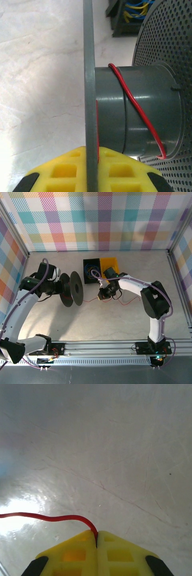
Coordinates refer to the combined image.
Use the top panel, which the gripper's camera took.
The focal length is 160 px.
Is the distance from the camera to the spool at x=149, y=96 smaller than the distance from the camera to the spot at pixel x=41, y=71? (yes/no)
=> yes
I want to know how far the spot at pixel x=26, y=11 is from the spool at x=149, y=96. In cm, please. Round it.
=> 29 centimetres
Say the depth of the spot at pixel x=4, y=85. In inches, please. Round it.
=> 11 inches
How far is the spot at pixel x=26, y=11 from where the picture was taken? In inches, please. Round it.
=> 11 inches
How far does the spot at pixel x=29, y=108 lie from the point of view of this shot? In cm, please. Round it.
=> 29 centimetres
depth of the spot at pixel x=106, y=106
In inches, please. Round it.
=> 4 inches
